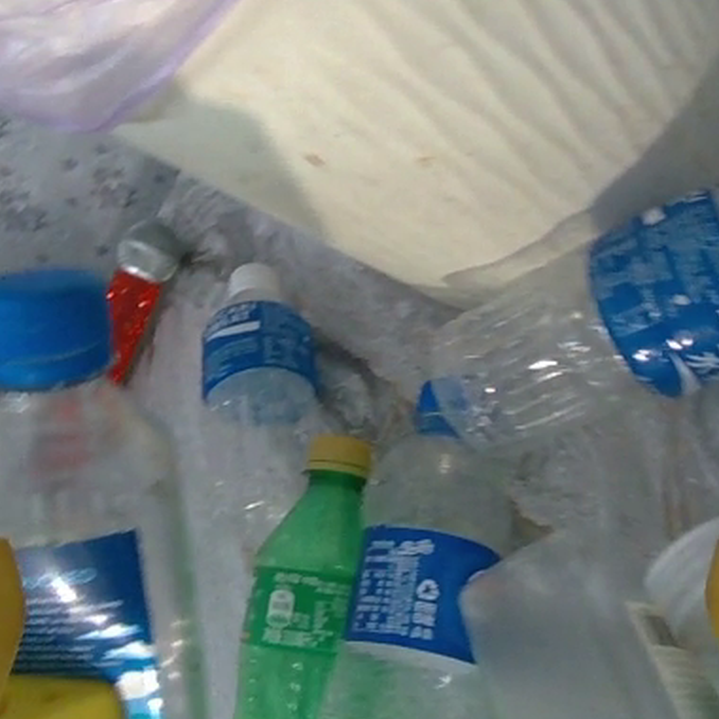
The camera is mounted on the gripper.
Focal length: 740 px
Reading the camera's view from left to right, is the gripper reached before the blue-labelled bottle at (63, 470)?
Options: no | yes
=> no
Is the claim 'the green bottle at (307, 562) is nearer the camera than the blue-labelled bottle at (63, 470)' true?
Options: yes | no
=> no
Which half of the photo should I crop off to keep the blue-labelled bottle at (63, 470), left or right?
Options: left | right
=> right
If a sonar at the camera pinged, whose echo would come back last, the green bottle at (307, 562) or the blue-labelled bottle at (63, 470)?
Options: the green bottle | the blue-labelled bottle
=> the green bottle
